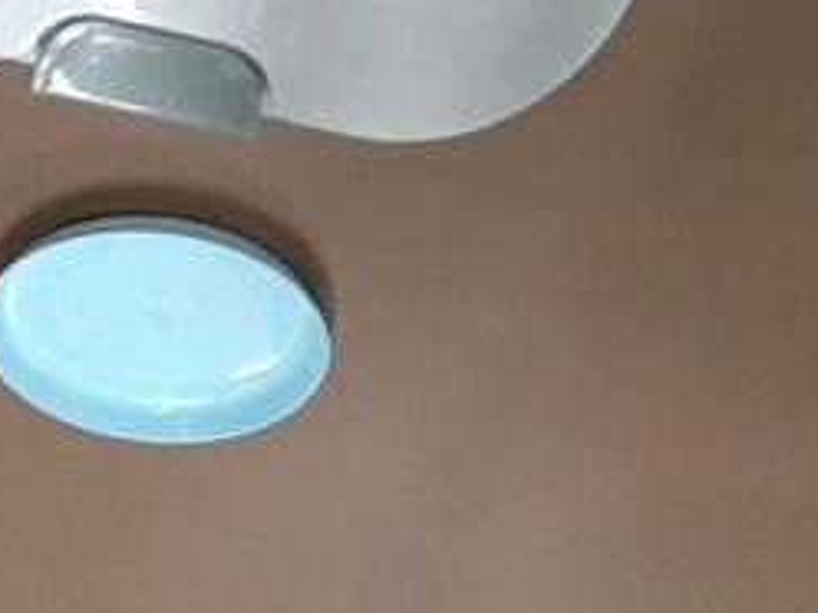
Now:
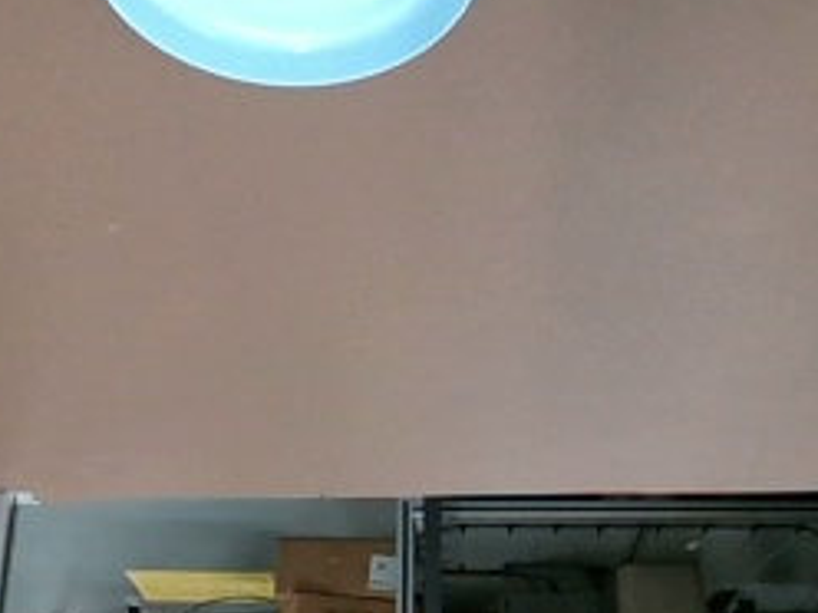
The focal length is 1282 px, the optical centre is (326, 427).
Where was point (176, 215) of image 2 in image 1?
[13, 524]
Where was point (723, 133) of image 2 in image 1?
[507, 501]
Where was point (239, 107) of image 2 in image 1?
[89, 446]
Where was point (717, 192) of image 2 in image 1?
[498, 544]
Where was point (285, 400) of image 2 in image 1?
out of view
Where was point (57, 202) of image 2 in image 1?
out of view
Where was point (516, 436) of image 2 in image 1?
out of view
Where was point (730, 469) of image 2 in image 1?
out of view
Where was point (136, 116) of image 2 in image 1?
out of view
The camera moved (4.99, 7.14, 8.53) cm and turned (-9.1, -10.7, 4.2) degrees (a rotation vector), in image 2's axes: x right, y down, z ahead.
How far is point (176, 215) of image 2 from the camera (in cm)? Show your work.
Match in image 1: (13, 524)
Lens distortion: small
Without the rotation = (13, 524) rotated by (9.1, 10.7, -4.2) degrees = (259, 333)
Shift in y = 333 - 215 = 118 px
Pixels from centre = 333 - 427 = -94 px
Depth = (focal length * move down - pixels from centre * move ahead) / shift = (1282 * 7.14 - (-94) * 8.53) / 118 = (9153.48 - (-801.82)) / 118 = 9955.3 / 118 = 84.4 cm
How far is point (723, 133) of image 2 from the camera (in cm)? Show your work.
Match in image 1: (507, 501)
Lens distortion: small
Without the rotation = (507, 501) rotated by (9.1, 10.7, -4.2) degrees = (760, 272)
Shift in y = 272 - 133 = 139 px
Pixels from centre = 272 - 427 = -155 px
Depth = (focal length * move down - pixels from centre * move ahead) / shift = (1282 * 7.14 - (-155) * 8.53) / 139 = (9153.48 - (-1322.15)) / 139 = 10475.63 / 139 = 75.4 cm
